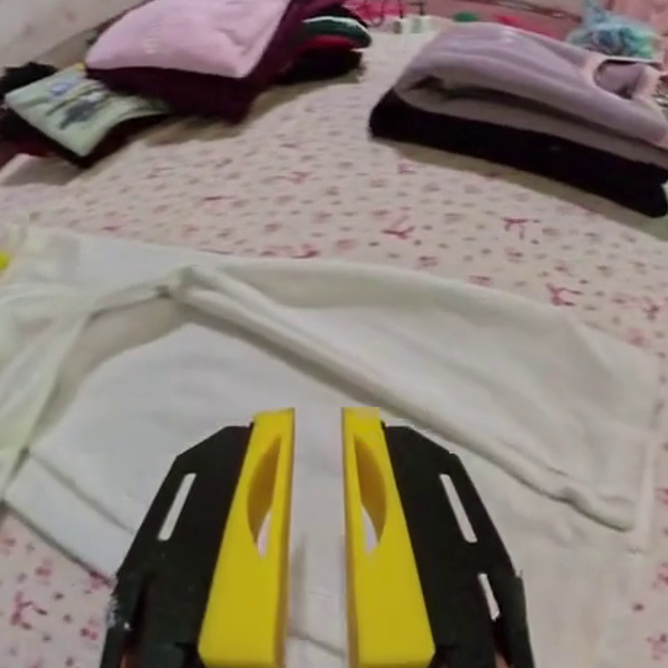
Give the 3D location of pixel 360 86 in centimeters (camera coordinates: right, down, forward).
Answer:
(4.2, -36.8, 56.0)

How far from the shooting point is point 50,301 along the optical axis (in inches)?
12.93

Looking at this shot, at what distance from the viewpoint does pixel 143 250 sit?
358 millimetres

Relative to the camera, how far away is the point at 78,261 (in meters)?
0.364

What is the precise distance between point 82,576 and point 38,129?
1.950ft

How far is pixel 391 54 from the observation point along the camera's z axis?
0.657m

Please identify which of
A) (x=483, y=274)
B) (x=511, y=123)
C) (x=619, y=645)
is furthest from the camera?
(x=511, y=123)

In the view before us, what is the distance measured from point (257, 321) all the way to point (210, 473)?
0.199 metres

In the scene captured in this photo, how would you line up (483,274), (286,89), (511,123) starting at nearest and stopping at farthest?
(483,274), (511,123), (286,89)

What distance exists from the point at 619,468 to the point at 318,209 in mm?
315

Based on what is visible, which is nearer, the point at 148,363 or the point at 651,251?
the point at 148,363

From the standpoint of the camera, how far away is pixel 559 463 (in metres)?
0.212

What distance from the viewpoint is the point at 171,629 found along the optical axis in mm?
52

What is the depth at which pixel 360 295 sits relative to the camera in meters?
0.296

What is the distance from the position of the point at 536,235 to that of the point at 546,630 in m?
0.307

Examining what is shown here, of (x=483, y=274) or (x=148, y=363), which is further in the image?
(x=483, y=274)

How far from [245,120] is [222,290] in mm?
343

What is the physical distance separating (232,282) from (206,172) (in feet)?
0.694

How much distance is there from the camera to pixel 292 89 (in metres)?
0.573

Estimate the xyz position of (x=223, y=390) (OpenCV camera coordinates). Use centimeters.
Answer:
(-7.0, 3.4, 25.3)

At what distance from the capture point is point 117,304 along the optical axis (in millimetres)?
299

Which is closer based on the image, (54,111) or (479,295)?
(479,295)

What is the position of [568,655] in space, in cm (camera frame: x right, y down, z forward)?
(12.5, 15.6, 14.6)
